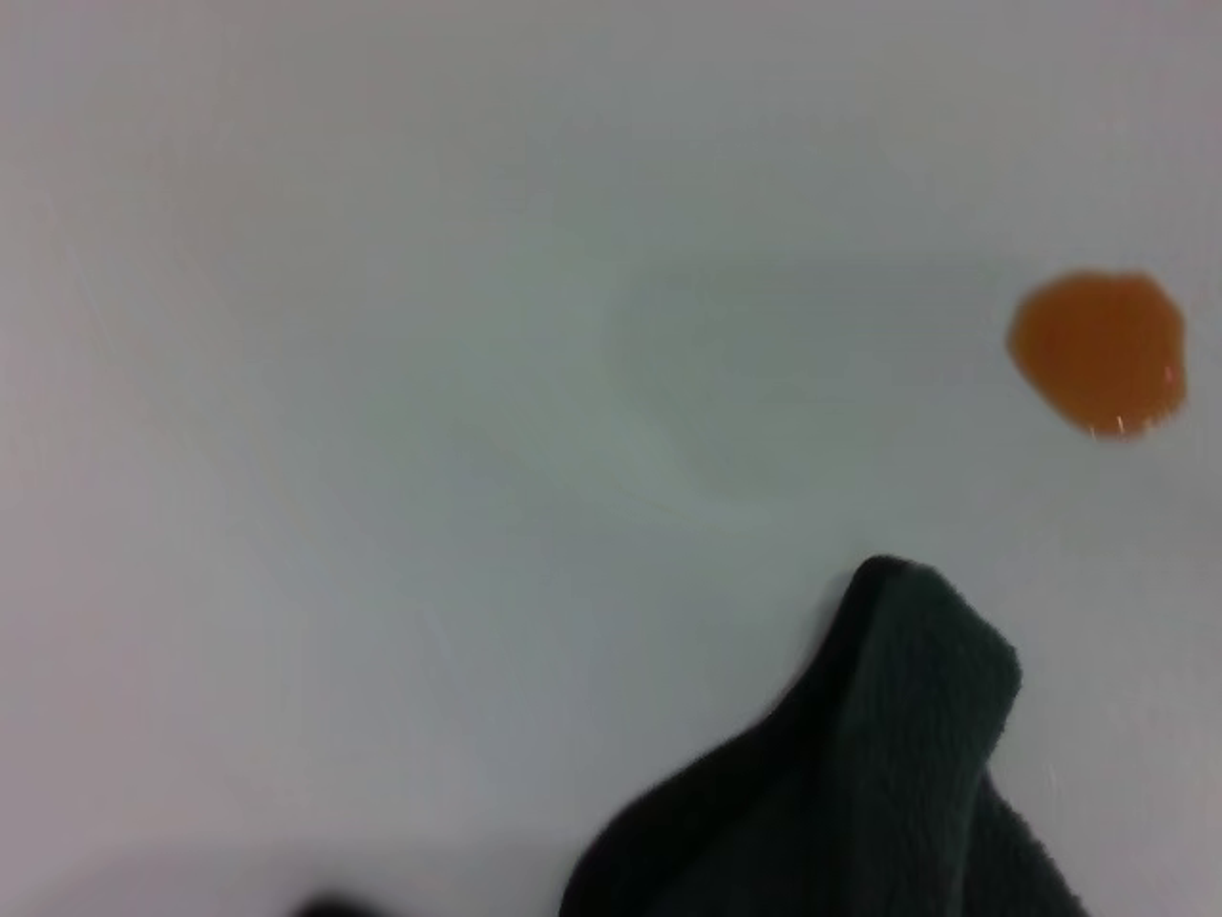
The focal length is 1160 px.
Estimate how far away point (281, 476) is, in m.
0.238
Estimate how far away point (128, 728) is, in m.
0.210
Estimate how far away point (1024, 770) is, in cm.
22.0
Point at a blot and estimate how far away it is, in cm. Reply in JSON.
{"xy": [1100, 352], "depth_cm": 26.6}
